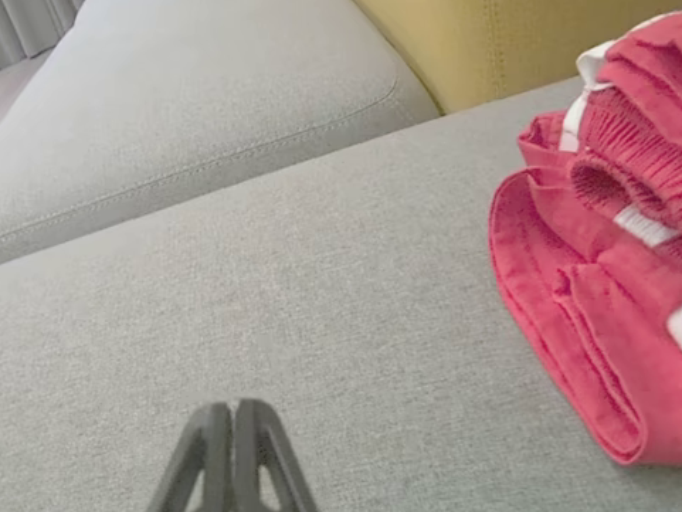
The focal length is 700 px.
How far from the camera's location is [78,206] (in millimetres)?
658

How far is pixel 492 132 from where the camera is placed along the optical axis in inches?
17.18

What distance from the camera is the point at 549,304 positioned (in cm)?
27.3

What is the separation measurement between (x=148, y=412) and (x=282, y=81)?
492 mm

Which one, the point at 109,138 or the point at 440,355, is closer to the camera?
the point at 440,355

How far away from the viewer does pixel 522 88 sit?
24.61 inches

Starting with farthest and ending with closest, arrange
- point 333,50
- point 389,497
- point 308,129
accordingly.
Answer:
1. point 333,50
2. point 308,129
3. point 389,497

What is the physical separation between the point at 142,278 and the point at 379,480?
20.7cm

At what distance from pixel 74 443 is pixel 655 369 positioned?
21.9 cm

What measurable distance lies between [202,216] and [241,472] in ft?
1.24

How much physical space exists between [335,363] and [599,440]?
0.10 meters

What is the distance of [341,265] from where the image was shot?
33.9 centimetres

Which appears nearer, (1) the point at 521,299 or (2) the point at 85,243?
(1) the point at 521,299

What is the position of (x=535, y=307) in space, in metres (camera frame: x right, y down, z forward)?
(0.070, 0.020, 0.272)

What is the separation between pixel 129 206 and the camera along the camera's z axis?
2.190ft

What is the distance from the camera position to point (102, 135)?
721mm

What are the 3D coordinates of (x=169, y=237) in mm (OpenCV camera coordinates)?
(-106, -12, 430)

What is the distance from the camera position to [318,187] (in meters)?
0.43

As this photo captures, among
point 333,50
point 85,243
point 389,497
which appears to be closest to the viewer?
point 389,497

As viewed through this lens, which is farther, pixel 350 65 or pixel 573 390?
pixel 350 65

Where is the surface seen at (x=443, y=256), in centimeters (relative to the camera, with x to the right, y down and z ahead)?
(4.4, 0.1, 32.7)

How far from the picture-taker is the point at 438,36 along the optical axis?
67.7cm

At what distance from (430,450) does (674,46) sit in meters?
0.14
